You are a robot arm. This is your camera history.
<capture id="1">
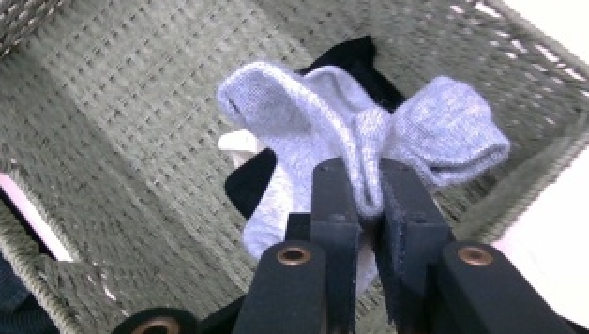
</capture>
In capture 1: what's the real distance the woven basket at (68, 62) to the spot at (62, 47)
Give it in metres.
approximately 0.016 m
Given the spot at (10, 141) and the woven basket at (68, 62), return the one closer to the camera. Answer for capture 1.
the spot at (10, 141)
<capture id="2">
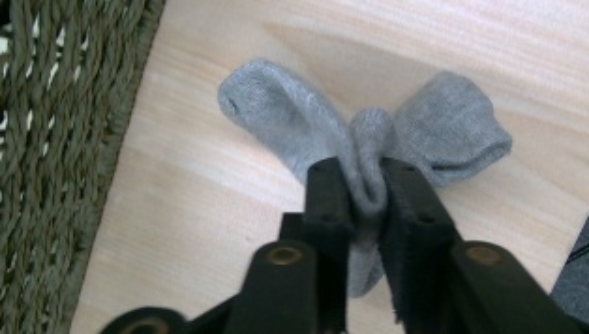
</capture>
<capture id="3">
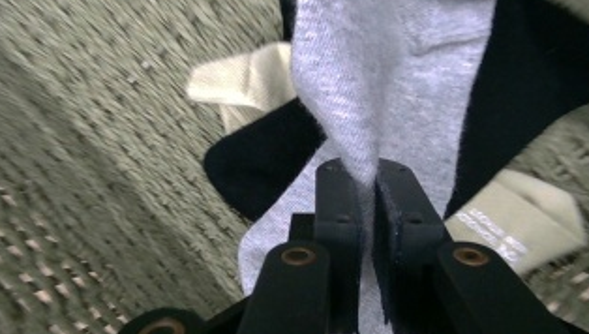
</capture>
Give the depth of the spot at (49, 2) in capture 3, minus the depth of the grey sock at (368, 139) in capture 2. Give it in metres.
0.080 m
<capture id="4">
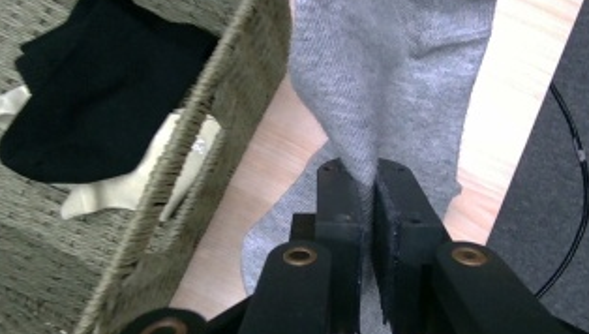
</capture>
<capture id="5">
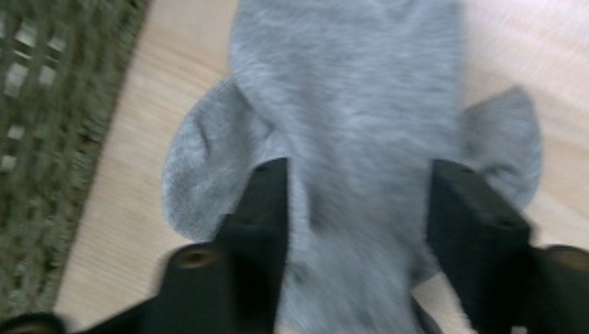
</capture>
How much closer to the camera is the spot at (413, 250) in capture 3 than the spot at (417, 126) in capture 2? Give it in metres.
0.067 m
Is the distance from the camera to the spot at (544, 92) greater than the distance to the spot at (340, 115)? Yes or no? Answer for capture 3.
yes
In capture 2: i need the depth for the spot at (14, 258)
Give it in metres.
approximately 0.153 m
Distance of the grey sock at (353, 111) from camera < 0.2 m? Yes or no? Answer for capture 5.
yes
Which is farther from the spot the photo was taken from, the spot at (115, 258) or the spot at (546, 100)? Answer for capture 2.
the spot at (115, 258)
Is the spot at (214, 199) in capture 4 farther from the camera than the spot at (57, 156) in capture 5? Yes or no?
yes
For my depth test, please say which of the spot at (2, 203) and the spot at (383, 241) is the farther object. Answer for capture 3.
the spot at (2, 203)
